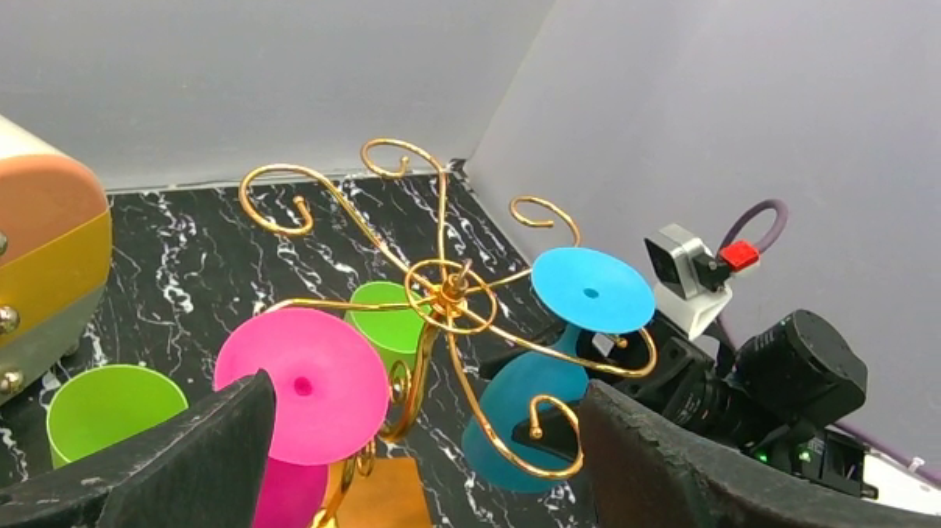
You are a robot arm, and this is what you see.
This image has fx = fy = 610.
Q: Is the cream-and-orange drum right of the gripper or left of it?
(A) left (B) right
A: (A)
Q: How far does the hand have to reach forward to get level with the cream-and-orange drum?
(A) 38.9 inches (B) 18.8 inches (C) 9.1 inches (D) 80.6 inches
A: (C)
